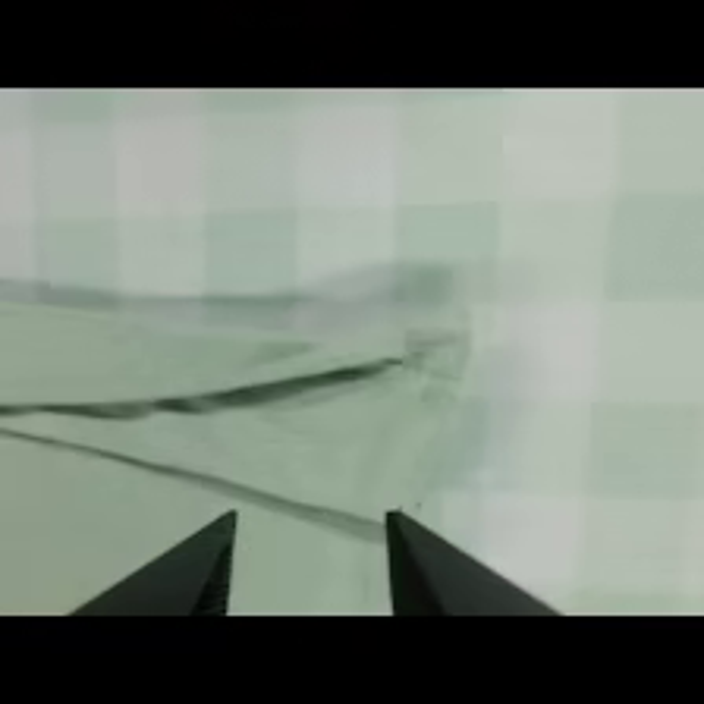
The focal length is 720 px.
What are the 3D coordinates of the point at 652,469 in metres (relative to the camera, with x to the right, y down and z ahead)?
(0.133, 0.030, 0.278)

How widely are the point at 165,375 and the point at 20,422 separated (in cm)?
7.5

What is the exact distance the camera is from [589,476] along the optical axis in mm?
283

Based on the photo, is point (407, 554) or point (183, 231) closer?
point (407, 554)

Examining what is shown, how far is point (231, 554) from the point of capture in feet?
0.591

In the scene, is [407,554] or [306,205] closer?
[407,554]

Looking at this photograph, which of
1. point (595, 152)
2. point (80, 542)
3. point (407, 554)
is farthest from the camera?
point (80, 542)

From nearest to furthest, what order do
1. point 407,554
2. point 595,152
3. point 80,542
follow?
point 407,554
point 595,152
point 80,542

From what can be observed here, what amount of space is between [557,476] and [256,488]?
12.5 cm

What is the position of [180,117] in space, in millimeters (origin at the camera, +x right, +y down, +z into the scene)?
(-51, -113, 297)

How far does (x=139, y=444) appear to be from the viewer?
0.320 m

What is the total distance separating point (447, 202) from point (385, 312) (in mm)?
49

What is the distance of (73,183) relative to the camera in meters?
0.310

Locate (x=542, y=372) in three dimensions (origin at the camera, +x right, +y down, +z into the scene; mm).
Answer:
(92, -8, 281)

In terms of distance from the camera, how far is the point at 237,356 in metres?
0.304

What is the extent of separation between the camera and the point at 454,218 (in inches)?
11.01

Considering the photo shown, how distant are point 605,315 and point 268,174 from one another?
0.469ft

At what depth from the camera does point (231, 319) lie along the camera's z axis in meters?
0.302

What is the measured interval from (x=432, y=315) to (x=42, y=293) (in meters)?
0.171

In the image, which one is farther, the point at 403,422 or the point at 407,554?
the point at 403,422

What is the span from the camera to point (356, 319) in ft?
0.961

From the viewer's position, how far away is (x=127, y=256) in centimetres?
30.9

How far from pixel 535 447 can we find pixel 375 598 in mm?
94
